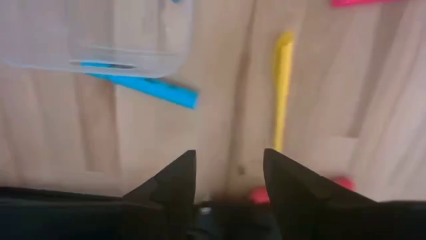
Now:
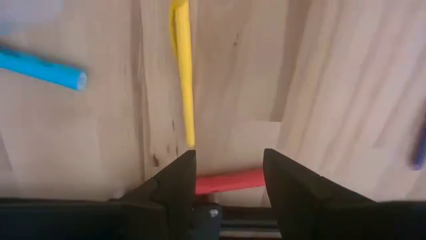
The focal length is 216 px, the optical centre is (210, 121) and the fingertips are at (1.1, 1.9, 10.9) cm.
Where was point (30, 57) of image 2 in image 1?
[163, 83]
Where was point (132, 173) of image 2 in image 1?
[218, 180]
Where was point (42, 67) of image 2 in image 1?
[170, 90]
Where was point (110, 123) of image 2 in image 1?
[209, 137]
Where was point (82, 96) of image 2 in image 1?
[193, 113]
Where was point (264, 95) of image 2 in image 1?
[344, 114]
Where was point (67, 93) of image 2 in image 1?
[182, 111]
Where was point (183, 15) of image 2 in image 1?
[287, 51]
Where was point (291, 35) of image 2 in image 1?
[374, 63]
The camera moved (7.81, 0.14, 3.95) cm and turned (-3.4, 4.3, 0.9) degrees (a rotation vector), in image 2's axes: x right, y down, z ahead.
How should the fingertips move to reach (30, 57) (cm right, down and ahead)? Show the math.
In image 1: (163, 83)
Lens distortion: small
Corrected for the turn = (163, 83) rotated by (3.4, -4.3, -0.9) degrees = (144, 70)
Parallax in x = 144 − 30 = 114 px
Pixels from centre = 144 − 210 = -66 px
Depth = (focal length × move right − pixels from centre × move ahead) ÷ parallax = (216 × 7.81 − (-66) × 3.95) ÷ 114 = (1686.96 − (-260.7)) ÷ 114 = 1947.66 ÷ 114 = 17.1 cm
Right of the camera ≈ -14.5 cm
Down from the camera ≈ -5.1 cm
From the fingertips = (right, down, depth) − fingertips = (-14.5, -5.1, 17.1) − (1.1, 1.9, 10.9) = (-15.6, -7.0, 6.2) cm
Between the fingers? no
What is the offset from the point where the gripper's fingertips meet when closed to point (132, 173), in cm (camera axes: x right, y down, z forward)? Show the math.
In image 1: (218, 180)
Lens distortion: small
Corrected for the turn = (218, 180) rotated by (3.4, -4.3, -0.9) degrees = (203, 166)
Parallax in x = 203 − 132 = 71 px
Pixels from centre = 203 − 210 = -7 px
Depth = (focal length × move right − pixels from centre × move ahead) ÷ parallax = (216 × 7.81 − (-7) × 3.95) ÷ 71 = (1686.96 − (-27.65)) ÷ 71 = 1714.61 ÷ 71 = 24.1 cm
Right of the camera = (x − centre x) × depth ÷ focal length = (132 − 210) × 24.1 ÷ 216 = -8.7 cm
Down from the camera = (y − centre y) × depth ÷ focal length = (173 − 121) × 24.1 ÷ 216 = 5.8 cm
From the fingertips = (right, down, depth) − fingertips = (-8.7, 5.8, 24.1) − (1.1, 1.9, 10.9) = (-9.8, 3.9, 13.2) cm
Between the fingers? no
